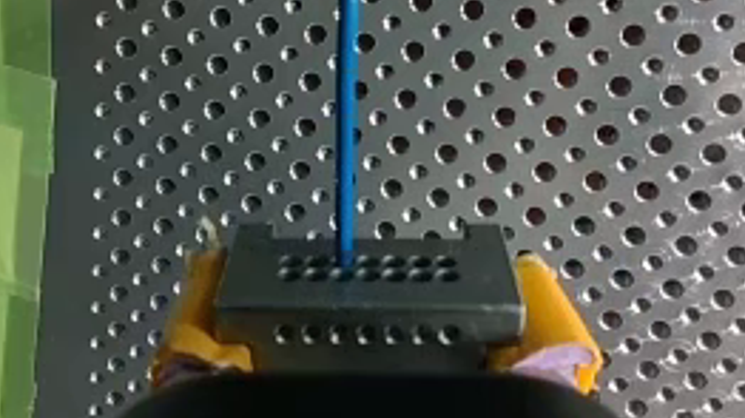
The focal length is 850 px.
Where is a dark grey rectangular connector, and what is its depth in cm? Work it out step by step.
Location: (405, 314)
Edge pixels: (217, 298), (518, 298)
Span in the image = 518 − 217 = 301 px
Real span ≈ 4.1 cm
Depth = focal length × real span ÷ span in the image = 850 × 4.1 ÷ 301 = 11.6 cm
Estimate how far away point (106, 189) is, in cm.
38.7
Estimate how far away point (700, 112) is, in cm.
32.6
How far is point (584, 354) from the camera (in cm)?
11.5
